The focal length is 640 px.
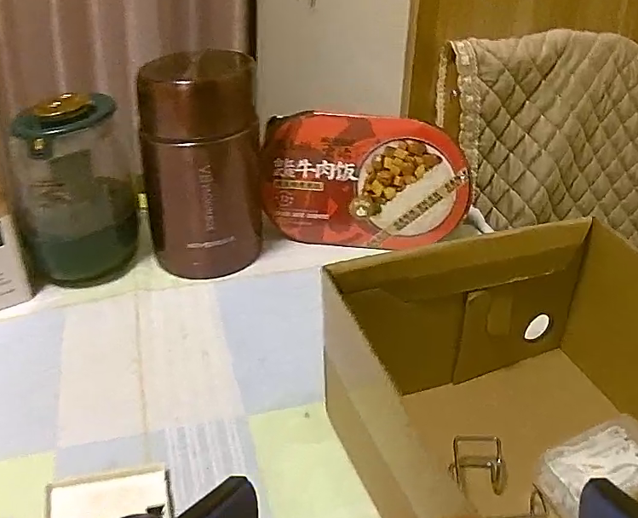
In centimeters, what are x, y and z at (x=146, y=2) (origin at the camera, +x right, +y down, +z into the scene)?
(-38.2, -55.1, 126.6)

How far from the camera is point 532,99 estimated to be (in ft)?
2.268

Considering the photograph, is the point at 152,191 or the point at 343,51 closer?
the point at 152,191

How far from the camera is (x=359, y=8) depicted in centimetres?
79.9

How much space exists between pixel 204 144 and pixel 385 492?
1.075ft

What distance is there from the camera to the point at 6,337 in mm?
524

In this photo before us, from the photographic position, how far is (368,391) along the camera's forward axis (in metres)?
0.333

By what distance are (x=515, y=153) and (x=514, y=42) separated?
0.131 meters

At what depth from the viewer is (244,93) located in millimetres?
541

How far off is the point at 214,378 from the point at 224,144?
0.199m

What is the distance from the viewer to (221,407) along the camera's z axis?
45.8 cm

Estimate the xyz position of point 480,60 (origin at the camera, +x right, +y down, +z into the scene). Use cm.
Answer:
(16.6, -21.5, 64.8)

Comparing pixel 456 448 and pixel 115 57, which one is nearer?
pixel 456 448

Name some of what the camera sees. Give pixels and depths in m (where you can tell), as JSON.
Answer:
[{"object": "green glass jar", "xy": [76, 193]}, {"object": "open cardboard box", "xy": [370, 338]}, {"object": "brown canister", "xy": [199, 168], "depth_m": 0.545}, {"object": "red meal box", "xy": [370, 176], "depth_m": 0.610}]

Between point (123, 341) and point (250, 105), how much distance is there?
0.229 m

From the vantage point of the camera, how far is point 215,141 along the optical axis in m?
0.539

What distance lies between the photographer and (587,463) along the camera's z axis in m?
0.370
